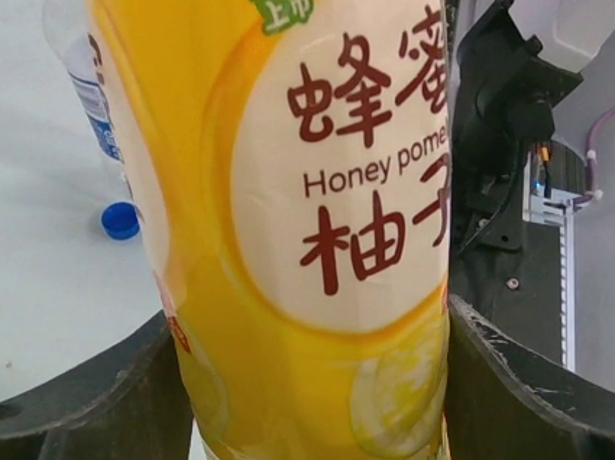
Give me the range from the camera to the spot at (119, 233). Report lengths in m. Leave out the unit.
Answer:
0.467
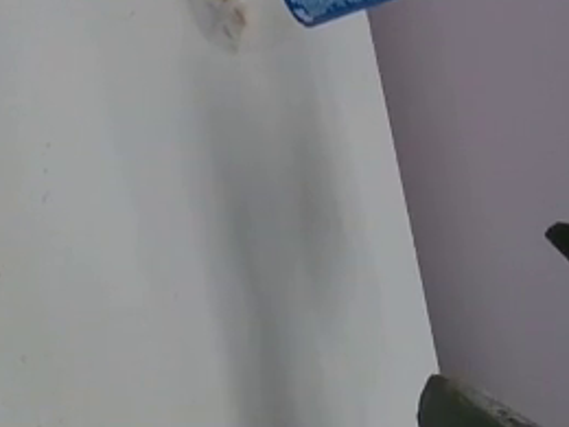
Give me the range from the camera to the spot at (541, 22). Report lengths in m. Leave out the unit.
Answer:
0.862
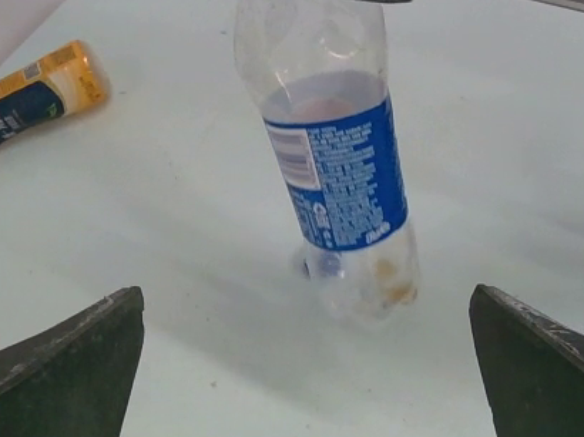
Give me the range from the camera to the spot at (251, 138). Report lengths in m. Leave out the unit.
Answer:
0.571
